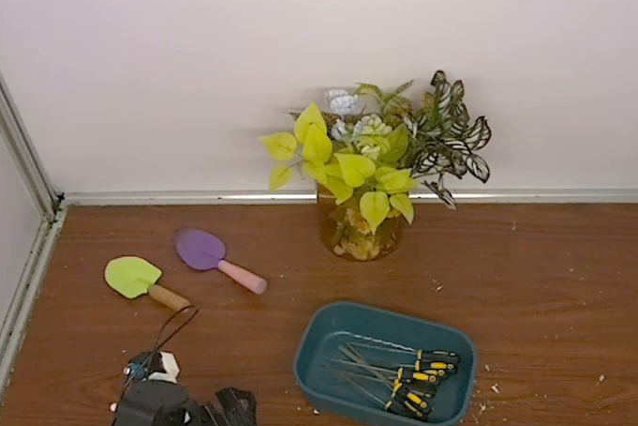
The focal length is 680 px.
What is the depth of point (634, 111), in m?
1.121
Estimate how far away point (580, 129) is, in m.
1.149
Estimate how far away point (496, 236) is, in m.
1.197
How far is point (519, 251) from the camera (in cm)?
116.8
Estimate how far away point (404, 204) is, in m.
0.958
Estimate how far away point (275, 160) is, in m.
1.007
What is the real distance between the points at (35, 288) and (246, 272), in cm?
36.6
